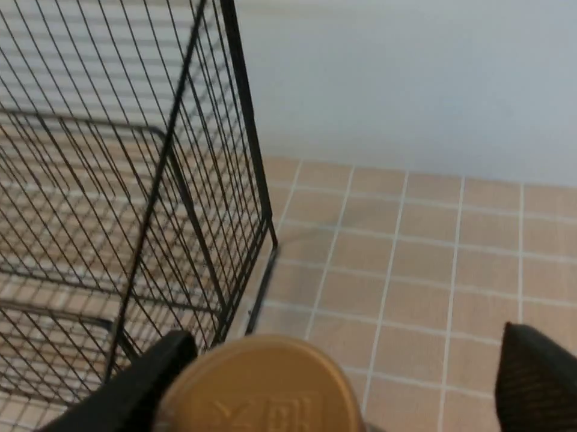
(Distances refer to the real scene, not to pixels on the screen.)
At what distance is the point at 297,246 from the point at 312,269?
2.6 cm

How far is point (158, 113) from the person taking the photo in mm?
511

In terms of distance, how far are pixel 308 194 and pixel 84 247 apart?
0.192 metres

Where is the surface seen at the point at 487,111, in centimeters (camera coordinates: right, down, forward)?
(15.9, -8.3, 42.7)

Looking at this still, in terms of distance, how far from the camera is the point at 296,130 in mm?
494

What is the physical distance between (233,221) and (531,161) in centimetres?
25.7

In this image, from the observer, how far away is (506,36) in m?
0.373

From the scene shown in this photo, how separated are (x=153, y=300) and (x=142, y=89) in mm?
197

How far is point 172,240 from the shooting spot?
450 mm

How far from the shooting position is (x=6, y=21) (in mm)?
468

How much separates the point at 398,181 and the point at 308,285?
0.452 feet

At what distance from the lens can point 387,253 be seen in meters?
0.436

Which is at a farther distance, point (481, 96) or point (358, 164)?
point (358, 164)

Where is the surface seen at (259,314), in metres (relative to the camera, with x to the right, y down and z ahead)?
(-0.022, 0.074, 0.409)

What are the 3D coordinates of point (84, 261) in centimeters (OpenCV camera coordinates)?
(-16.1, 3.6, 44.1)

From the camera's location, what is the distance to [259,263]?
0.438 metres

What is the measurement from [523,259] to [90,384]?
1.092ft

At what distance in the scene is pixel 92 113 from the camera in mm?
532

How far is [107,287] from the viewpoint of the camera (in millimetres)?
428

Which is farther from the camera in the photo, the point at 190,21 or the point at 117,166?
the point at 117,166

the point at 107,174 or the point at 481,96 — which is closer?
the point at 481,96
